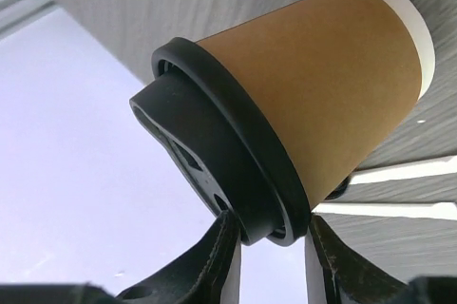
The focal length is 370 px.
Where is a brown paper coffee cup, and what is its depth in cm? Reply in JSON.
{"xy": [334, 66], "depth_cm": 12.6}
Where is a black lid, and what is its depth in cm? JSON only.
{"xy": [196, 108], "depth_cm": 11.2}
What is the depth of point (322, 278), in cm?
8.1
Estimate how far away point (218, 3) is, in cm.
24.1
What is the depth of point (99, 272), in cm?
40.2
